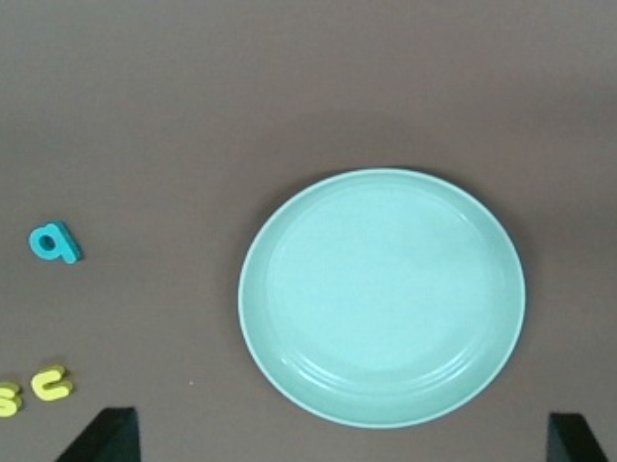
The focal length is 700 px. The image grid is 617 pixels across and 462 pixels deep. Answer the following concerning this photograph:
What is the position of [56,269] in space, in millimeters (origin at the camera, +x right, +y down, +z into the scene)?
(-176, 26, 521)

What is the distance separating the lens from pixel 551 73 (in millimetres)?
439

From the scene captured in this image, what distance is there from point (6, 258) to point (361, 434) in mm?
290

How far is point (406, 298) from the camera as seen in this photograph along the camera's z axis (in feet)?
1.654

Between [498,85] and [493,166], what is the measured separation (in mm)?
56

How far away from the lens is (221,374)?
21.37 inches

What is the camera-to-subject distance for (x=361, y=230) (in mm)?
488

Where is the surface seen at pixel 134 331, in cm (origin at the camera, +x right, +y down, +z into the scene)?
(-12.5, 7.2, 53.5)

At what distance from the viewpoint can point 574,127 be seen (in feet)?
1.478

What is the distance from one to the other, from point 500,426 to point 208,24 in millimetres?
367

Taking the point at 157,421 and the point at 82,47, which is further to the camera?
the point at 157,421

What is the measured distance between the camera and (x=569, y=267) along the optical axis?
488mm

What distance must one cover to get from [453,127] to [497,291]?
122 millimetres

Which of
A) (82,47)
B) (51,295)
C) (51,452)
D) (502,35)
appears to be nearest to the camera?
(502,35)

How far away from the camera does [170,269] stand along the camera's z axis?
514mm

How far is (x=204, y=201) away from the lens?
0.493 meters

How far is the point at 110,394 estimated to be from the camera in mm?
557

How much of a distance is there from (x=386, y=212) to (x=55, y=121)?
0.752 ft

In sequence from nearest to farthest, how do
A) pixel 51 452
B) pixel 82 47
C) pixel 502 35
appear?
pixel 502 35, pixel 82 47, pixel 51 452

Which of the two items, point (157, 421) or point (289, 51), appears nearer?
point (289, 51)

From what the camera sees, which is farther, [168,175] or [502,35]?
[168,175]

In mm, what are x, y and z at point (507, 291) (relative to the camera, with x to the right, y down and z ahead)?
(140, 42, 482)

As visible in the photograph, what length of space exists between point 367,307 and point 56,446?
0.268m
